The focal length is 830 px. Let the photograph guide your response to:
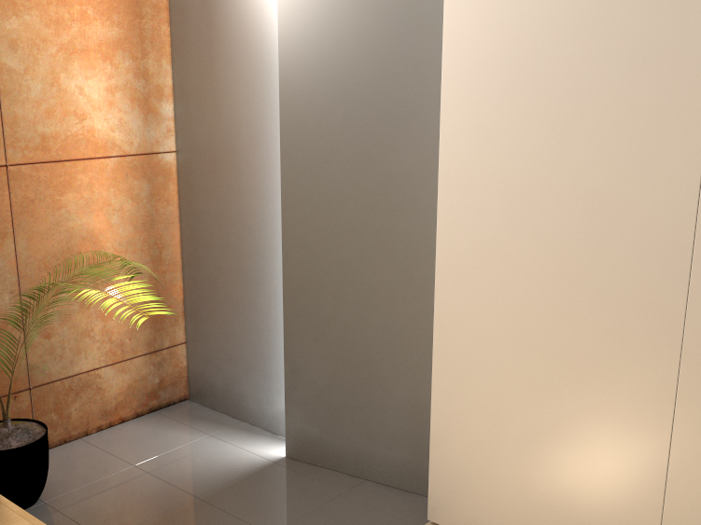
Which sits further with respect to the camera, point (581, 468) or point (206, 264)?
point (206, 264)

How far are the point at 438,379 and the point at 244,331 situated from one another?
1.23 m

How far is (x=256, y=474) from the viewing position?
3300 mm

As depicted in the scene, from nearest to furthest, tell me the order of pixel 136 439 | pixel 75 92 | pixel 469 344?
pixel 469 344 < pixel 75 92 < pixel 136 439

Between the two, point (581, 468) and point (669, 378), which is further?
point (581, 468)

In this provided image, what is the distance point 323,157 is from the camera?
121 inches

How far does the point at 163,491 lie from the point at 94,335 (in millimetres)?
826

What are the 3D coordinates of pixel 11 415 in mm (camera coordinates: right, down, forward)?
(-1384, 625, 3356)

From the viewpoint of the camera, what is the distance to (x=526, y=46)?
235 cm

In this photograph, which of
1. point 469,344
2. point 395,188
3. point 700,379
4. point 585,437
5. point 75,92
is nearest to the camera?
point 700,379

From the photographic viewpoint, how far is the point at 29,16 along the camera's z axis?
3.19 meters

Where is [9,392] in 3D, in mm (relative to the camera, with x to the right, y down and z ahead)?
(-1242, 473, 3000)

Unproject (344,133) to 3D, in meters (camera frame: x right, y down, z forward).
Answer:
(-0.02, -0.46, 3.01)

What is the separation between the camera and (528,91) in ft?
7.76

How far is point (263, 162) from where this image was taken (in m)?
3.43

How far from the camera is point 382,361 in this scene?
3110 millimetres

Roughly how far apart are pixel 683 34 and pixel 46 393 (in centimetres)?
276

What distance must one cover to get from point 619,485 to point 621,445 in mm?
125

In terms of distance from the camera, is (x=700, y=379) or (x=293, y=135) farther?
(x=293, y=135)

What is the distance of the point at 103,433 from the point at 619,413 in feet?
7.64

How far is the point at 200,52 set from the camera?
11.7ft

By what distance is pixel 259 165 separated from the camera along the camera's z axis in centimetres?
345

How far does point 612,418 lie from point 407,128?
1188mm
